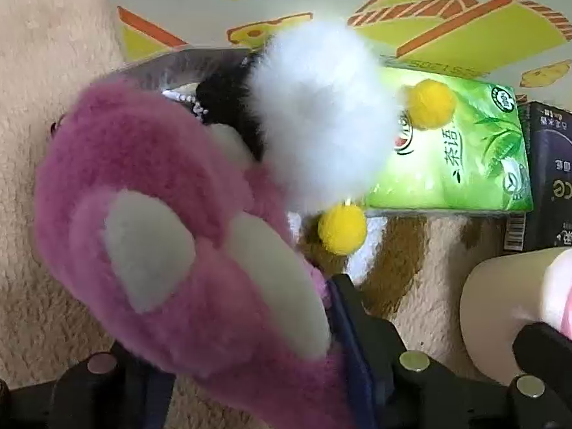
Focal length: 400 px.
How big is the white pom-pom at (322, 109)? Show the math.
Physical span ≈ 5.4 cm
Endpoints: (292, 28), (356, 197)
Apparent span = √((356 - 292)² + (197 - 28)²) = 181 px
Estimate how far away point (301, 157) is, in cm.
10.7
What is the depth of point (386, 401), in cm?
6.9
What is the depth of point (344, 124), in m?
0.108
